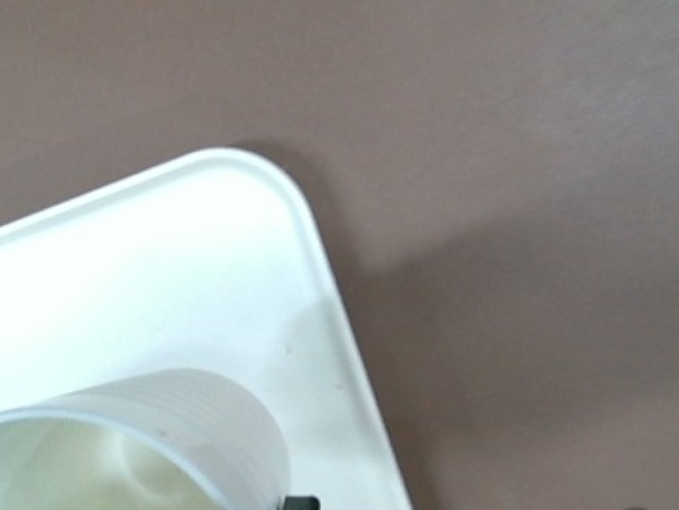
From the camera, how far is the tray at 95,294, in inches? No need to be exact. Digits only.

11

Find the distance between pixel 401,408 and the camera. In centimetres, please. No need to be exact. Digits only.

26

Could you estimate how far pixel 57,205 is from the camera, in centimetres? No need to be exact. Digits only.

27

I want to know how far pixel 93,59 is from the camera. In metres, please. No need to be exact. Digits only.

0.27

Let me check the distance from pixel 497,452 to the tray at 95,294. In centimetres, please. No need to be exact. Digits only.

16

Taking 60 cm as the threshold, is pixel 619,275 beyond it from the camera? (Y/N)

N.

